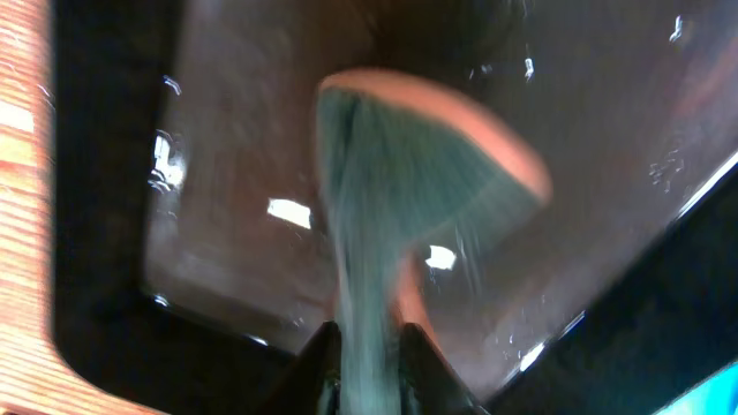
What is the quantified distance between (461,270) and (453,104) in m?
0.065

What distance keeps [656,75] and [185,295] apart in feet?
0.624

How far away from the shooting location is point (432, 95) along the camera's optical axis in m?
0.105

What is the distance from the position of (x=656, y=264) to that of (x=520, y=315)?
50mm

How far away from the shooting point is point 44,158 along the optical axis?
0.143 m

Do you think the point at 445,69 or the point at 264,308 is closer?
the point at 445,69

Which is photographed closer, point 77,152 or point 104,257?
point 77,152

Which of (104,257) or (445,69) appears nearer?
(445,69)

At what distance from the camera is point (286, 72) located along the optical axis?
114 millimetres

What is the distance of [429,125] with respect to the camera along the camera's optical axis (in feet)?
0.337

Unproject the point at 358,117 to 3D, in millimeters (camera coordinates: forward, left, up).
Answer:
(103, 3, 25)

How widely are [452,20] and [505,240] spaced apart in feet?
0.242

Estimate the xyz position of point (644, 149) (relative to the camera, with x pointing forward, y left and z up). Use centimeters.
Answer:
(11.3, -8.4, 1.8)

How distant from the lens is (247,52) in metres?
0.113

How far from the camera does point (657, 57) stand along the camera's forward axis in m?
0.101

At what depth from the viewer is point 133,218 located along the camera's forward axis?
0.143 m

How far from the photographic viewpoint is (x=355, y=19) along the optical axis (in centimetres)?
10.5
